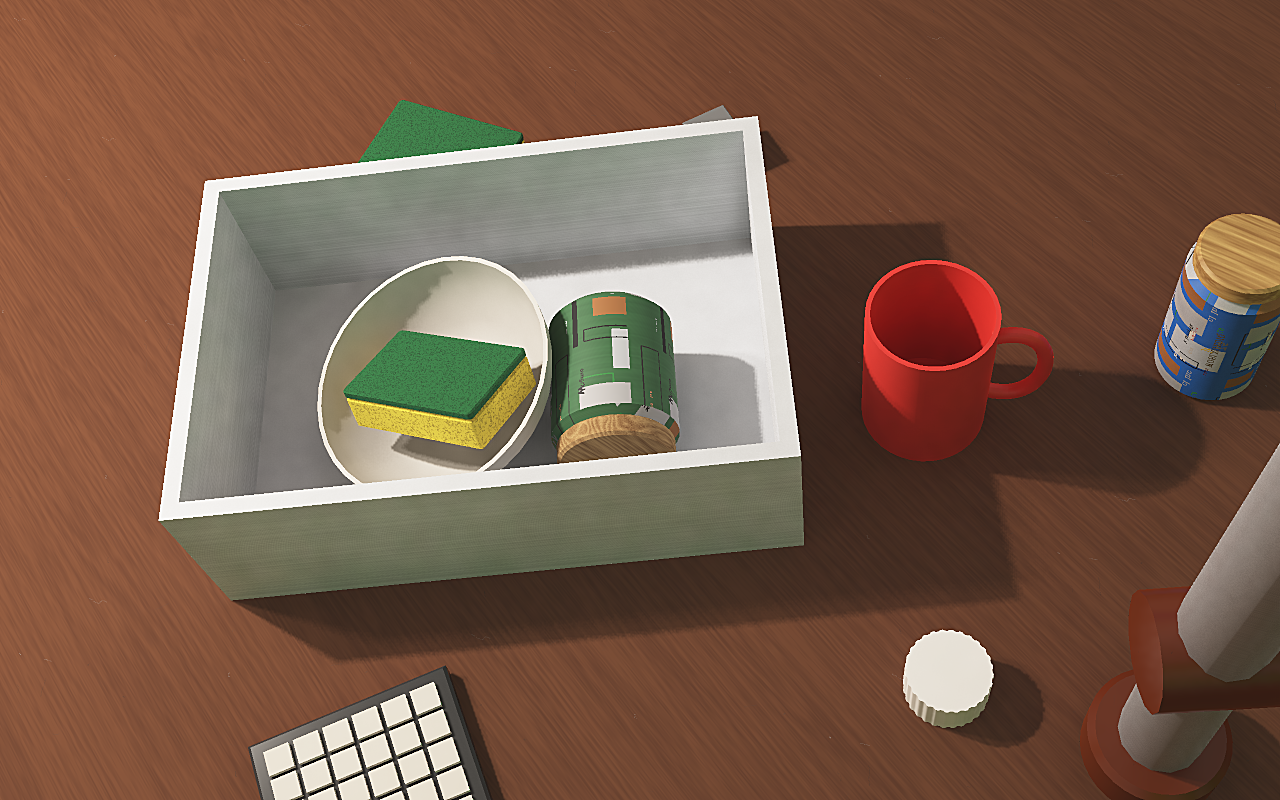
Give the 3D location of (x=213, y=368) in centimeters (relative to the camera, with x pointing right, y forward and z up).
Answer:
(-27.7, 92.9, 2.0)

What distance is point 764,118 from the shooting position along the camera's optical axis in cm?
111.0

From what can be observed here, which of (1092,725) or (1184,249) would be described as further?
(1184,249)

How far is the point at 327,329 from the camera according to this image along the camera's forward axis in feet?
3.443

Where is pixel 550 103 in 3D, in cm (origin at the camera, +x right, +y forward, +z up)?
(-7.2, 114.4, 23.7)

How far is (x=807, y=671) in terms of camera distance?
0.877 m

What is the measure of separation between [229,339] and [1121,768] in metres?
0.621

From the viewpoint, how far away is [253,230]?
1.011m

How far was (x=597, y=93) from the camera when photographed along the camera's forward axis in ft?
3.752

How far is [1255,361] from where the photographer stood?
0.904 m

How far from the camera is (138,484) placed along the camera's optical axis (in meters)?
1.002

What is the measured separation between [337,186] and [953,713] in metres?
0.529

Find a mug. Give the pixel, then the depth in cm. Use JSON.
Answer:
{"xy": [936, 334], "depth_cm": 95.1}

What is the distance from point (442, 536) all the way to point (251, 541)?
0.116 metres

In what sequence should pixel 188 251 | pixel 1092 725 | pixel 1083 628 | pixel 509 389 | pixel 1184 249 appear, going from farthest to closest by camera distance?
pixel 188 251 → pixel 1184 249 → pixel 509 389 → pixel 1083 628 → pixel 1092 725

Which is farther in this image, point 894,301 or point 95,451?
point 95,451

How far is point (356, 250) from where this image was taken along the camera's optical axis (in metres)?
1.037

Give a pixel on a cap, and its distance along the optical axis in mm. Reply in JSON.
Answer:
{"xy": [947, 678], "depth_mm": 836}

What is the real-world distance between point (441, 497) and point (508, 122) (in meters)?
0.409
